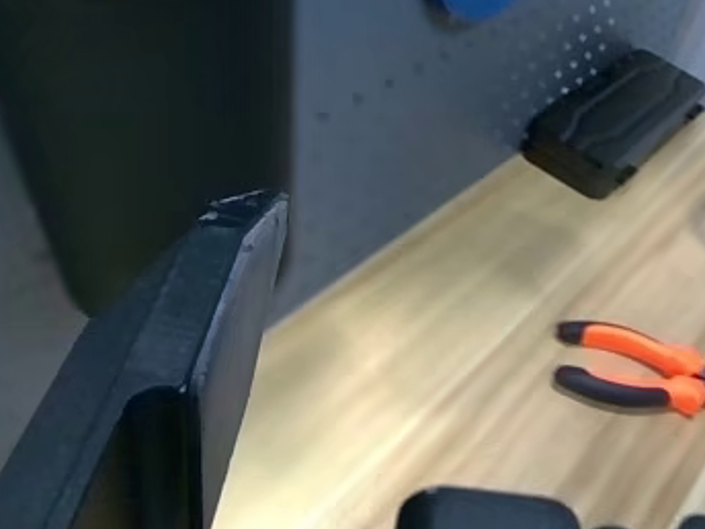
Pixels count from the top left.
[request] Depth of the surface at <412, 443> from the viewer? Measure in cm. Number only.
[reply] 44.1
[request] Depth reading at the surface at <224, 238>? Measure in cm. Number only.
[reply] 10.3
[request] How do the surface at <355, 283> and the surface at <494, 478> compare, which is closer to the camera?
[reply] surface at <494, 478>
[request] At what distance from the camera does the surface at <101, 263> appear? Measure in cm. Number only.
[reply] 19.3
